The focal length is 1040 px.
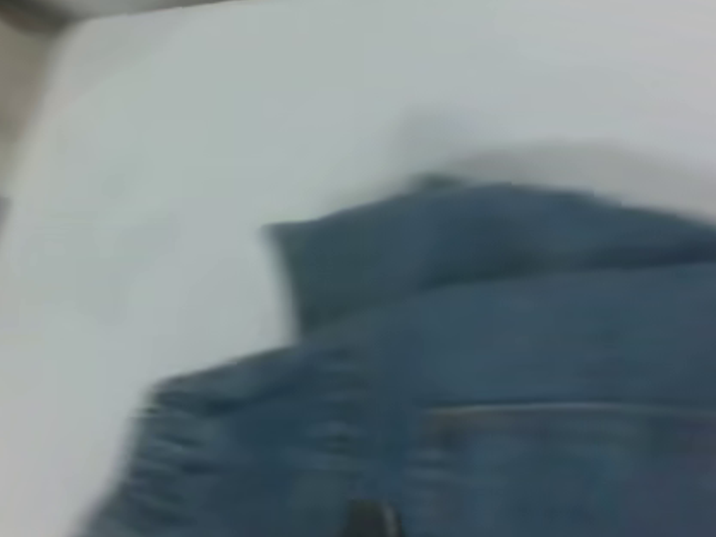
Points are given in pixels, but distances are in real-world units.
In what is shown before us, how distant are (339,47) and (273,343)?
0.510 feet

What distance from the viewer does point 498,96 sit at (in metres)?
0.45

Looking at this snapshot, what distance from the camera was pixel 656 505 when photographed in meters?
0.30

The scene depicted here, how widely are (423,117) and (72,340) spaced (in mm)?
273

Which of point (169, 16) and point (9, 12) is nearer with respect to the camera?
point (169, 16)

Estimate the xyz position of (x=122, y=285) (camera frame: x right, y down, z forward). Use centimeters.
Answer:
(-13.7, 1.0, 60.2)

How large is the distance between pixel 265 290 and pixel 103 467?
0.462 feet

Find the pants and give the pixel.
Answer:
(567, 417)

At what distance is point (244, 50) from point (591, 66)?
237 millimetres

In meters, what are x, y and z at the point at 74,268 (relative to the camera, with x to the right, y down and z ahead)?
(-0.178, 0.000, 0.647)

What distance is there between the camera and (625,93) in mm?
399

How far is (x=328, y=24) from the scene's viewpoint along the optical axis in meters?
0.54

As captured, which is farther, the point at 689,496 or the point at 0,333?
the point at 0,333

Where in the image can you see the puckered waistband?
(163,520)

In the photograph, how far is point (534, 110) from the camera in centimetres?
42.8

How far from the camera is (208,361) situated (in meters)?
0.52

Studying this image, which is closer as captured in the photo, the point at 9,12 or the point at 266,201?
the point at 266,201

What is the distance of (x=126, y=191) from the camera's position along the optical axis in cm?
63.3

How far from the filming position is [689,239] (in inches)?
13.99
